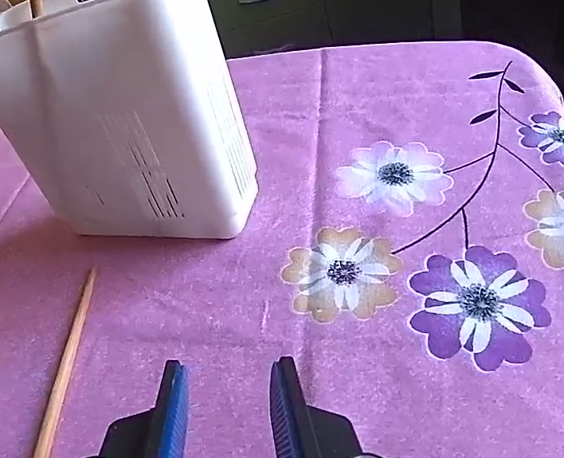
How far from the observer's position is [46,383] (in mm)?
239

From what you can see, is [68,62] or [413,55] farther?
[413,55]

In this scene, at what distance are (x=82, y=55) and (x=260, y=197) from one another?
0.147 metres

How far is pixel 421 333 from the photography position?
222 millimetres

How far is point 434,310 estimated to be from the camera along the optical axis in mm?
229

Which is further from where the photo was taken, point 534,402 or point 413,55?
point 413,55

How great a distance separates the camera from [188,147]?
243mm

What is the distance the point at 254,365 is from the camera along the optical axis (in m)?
0.227

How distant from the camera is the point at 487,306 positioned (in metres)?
0.224

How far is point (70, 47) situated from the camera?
206 millimetres

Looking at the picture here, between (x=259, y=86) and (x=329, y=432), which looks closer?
(x=329, y=432)

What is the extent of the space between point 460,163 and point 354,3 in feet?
5.233

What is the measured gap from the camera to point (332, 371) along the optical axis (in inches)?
8.53

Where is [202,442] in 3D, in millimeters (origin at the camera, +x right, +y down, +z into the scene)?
(-34, 95, 202)

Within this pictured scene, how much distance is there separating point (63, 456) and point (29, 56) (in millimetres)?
202

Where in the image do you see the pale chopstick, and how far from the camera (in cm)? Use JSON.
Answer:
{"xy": [60, 380], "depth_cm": 23.4}

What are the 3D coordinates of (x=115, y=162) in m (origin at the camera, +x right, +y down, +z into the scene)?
(-0.092, -0.038, 0.261)
